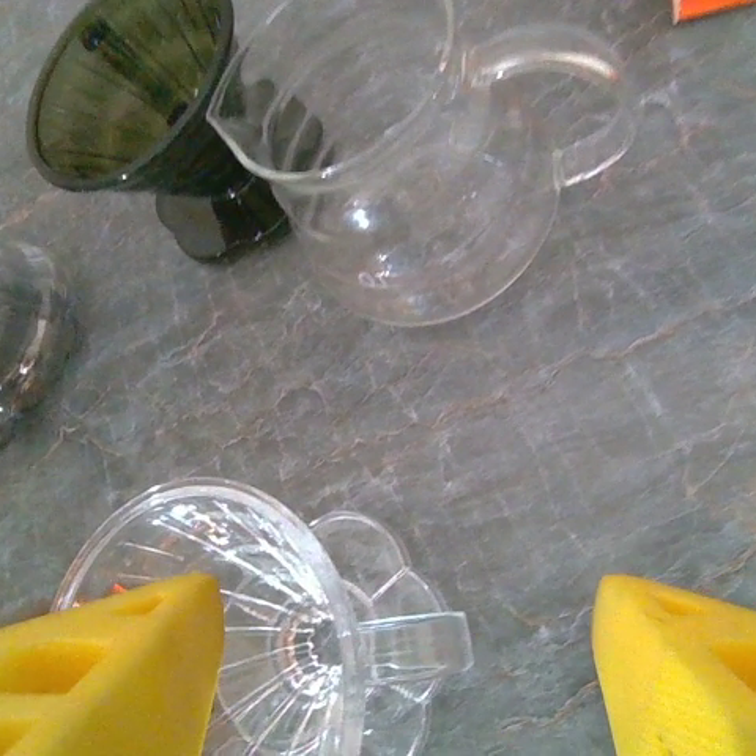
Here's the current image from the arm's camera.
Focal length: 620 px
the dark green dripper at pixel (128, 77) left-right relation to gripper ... left
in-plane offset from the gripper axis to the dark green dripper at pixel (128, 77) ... left by 0.128 m; up by 0.072 m
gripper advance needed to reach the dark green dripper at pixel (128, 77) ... 0.243 m
